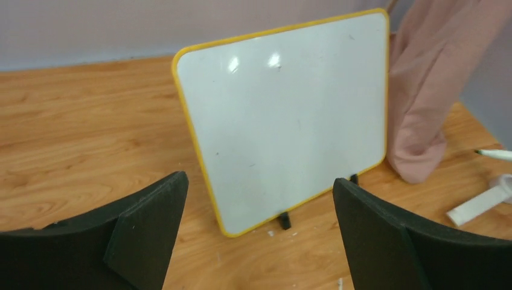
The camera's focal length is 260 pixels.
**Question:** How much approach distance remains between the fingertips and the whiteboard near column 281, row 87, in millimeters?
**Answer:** 211 mm

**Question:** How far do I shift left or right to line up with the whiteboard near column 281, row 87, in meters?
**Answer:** 0.026 m to the right

